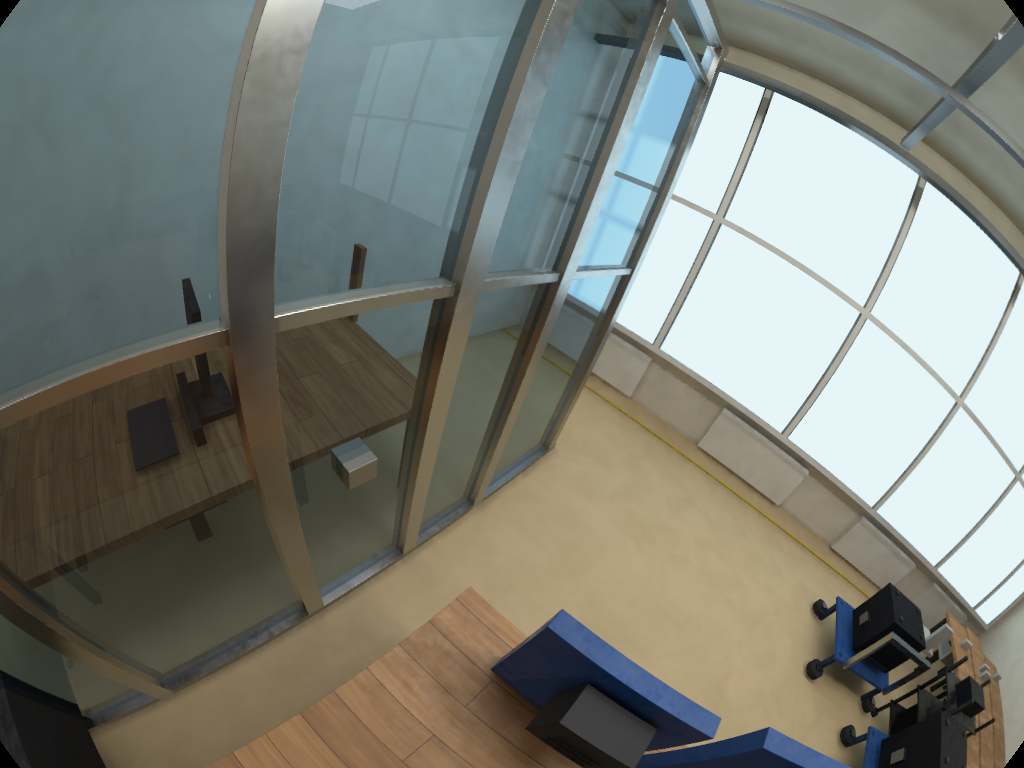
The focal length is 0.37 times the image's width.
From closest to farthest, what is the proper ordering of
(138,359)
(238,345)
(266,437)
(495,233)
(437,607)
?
(138,359)
(238,345)
(266,437)
(495,233)
(437,607)

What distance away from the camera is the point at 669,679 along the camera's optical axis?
5.448 ft

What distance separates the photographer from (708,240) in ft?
10.19

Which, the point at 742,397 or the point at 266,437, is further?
the point at 742,397

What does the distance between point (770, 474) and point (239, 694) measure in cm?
471.0

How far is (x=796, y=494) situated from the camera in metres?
3.23

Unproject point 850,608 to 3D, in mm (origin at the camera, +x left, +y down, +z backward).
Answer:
(-3064, 2032, -1967)

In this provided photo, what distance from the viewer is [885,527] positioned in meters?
2.44

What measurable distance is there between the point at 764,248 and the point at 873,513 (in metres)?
3.08

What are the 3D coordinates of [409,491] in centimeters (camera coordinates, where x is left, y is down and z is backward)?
(46.4, 48.6, -161.2)

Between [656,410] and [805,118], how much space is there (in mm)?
3571

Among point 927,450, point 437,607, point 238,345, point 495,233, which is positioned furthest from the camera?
point 927,450

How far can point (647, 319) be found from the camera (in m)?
3.78

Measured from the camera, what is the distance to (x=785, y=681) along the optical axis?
64.65 inches

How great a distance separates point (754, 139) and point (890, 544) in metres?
4.56

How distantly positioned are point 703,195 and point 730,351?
5.142 feet

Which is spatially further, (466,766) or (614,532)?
(614,532)

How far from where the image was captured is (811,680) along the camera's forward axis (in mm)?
1629

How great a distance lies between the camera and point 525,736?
30.01 inches

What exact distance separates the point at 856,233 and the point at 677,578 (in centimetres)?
336.4

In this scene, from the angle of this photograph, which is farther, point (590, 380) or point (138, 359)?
point (590, 380)

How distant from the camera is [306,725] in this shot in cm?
60.4

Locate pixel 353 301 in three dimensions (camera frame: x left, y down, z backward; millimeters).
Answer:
(372, -194, -817)
